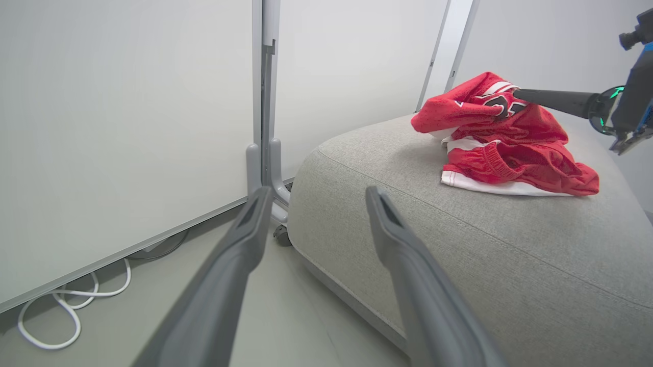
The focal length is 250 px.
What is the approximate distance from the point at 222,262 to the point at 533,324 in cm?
34.4

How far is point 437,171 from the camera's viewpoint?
37.9 centimetres

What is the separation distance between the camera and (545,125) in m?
0.33

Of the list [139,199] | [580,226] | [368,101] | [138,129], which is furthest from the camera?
[368,101]

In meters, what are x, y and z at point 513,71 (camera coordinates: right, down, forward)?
(0.862, -0.494, 1.115)

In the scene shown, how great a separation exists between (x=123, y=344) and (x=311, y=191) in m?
0.45

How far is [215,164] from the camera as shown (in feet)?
2.02

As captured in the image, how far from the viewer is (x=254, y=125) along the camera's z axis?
0.66m

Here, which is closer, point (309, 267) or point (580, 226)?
point (580, 226)

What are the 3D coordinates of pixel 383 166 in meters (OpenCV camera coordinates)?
(0.091, -0.018, 0.399)

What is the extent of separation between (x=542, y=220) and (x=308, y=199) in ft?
1.12

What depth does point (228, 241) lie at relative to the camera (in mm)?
76

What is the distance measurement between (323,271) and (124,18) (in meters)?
0.55

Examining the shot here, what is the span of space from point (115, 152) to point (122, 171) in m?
0.04

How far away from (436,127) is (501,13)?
3.831ft

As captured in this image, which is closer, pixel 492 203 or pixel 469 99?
pixel 492 203

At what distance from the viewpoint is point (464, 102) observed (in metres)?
0.34

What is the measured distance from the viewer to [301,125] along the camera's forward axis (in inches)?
31.66

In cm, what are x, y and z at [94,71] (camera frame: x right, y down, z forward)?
(-36.9, -16.9, 37.3)

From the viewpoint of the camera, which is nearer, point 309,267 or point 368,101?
point 309,267

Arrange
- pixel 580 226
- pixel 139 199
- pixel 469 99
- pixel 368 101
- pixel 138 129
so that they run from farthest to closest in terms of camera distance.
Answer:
1. pixel 368 101
2. pixel 139 199
3. pixel 138 129
4. pixel 469 99
5. pixel 580 226

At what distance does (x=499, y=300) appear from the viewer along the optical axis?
27.7 cm

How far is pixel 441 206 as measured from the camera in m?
0.33
